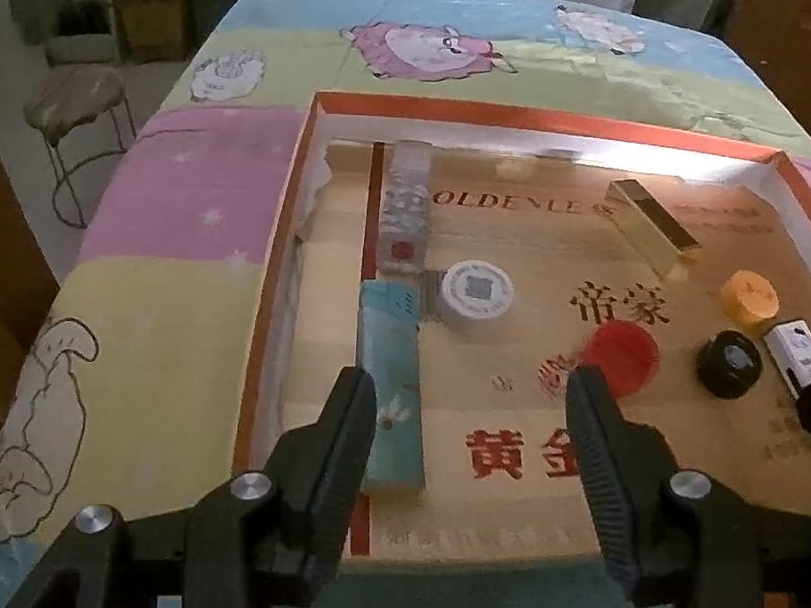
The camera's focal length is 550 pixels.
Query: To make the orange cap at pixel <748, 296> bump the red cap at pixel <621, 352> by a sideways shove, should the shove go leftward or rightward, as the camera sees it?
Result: Leftward.
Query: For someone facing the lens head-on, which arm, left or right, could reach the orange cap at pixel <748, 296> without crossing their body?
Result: Left.
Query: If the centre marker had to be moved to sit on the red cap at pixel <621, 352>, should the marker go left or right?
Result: Right.
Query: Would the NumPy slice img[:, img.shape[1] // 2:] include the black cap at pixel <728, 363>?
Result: Yes.
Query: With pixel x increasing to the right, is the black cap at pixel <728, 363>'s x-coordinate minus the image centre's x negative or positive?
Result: Positive.
